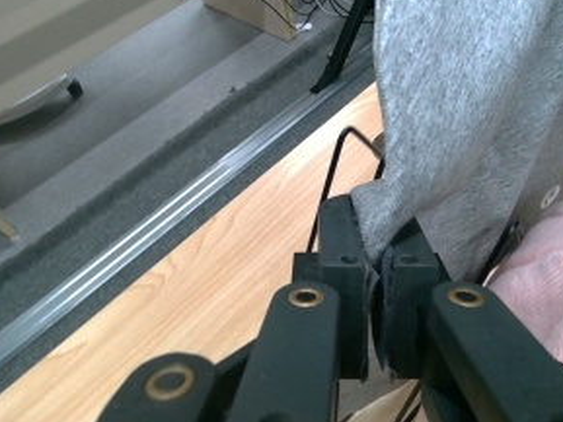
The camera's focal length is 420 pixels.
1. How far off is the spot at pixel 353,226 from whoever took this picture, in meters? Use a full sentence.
In this image, the depth of the spot at pixel 353,226 is roughly 0.097 meters.
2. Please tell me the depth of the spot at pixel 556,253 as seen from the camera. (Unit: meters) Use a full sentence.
The range from the camera to the spot at pixel 556,253 is 0.144 meters.
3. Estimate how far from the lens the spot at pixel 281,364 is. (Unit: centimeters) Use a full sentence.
The spot at pixel 281,364 has a depth from the camera of 5.8 centimeters.
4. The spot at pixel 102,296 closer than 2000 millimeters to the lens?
Yes
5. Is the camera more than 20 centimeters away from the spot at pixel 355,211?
No
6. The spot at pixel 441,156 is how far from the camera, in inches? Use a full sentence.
From the viewpoint of this photo, the spot at pixel 441,156 is 3.6 inches away.
